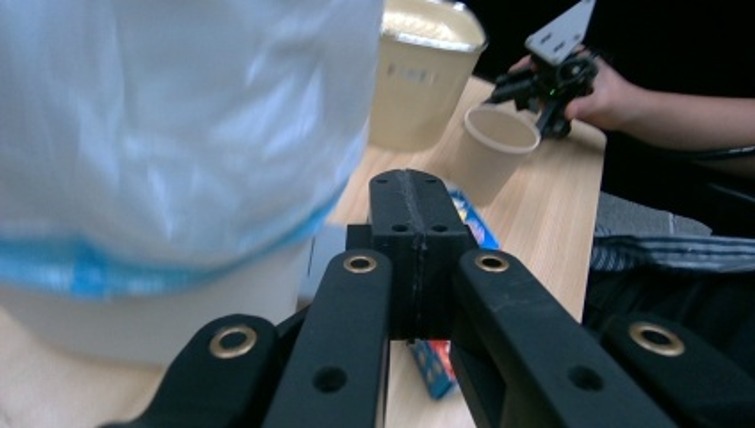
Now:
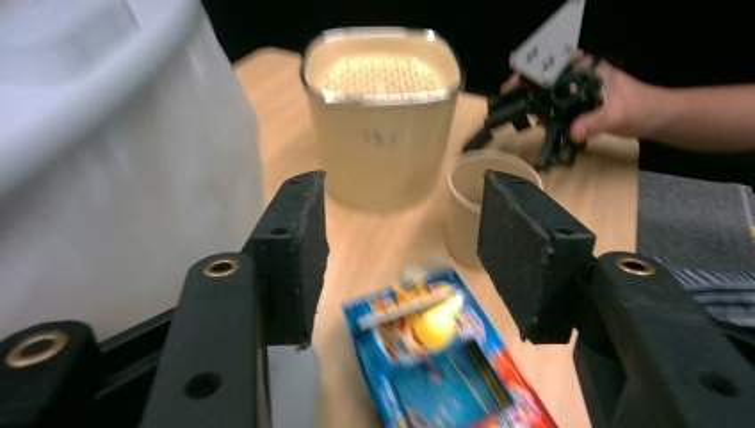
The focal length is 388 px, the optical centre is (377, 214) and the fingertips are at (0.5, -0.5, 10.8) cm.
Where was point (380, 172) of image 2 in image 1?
[401, 109]
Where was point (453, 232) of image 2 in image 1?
[459, 169]
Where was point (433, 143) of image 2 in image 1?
[451, 93]
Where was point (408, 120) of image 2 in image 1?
[433, 64]
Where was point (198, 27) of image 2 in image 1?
out of view
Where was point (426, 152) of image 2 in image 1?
[442, 101]
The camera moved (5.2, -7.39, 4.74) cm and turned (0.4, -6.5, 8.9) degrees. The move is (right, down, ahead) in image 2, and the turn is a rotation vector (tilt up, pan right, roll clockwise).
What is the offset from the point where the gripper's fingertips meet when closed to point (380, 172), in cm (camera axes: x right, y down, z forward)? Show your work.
In image 1: (401, 109)
Lens distortion: small
Corrected for the turn = (401, 109) rotated by (-0.4, 6.5, -8.9) degrees = (429, 105)
Shift in y = 105 − 172 = -67 px
Pixels from centre = 105 − 214 = -109 px
Depth = (focal length × move down − pixels from centre × move ahead) / shift = (388 × (-7.39) − (-109) × 4.74) / (-67) = (-2867.32 − (-516.66)) / (-67) = -2350.66 / (-67) = 35.1 cm
Right of the camera = (x − centre x) × depth / focal length = (380 − 377) × 35.1 / 388 = 0.3 cm
Down from the camera = (y − centre y) × depth / focal length = (172 − 214) × 35.1 / 388 = -3.8 cm
From the fingertips = (right, down, depth) − fingertips = (0.3, -3.8, 35.1) − (0.5, -0.5, 10.8) = (-0.2, -3.3, 24.3) cm
If I closed now, would that point be between the fingertips? no
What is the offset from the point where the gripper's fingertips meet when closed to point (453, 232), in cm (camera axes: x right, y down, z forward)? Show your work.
In image 1: (459, 169)
Lens distortion: small
Corrected for the turn = (459, 169) rotated by (-0.4, 6.5, -8.9) degrees = (498, 154)
Shift in y = 154 − 232 = -78 px
Pixels from centre = 154 − 214 = -60 px
Depth = (focal length × move down − pixels from centre × move ahead) / shift = (388 × (-7.39) − (-60) × 4.74) / (-78) = (-2867.32 − (-284.4)) / (-78) = -2582.92 / (-78) = 33.1 cm
Right of the camera = (x − centre x) × depth / focal length = (453 − 377) × 33.1 / 388 = 6.5 cm
Down from the camera = (y − centre y) × depth / focal length = (232 − 214) × 33.1 / 388 = 1.5 cm
From the fingertips = (right, down, depth) − fingertips = (6.5, 1.5, 33.1) − (0.5, -0.5, 10.8) = (6.0, 2.0, 22.3) cm
If I closed now, would that point be between the fingertips? no
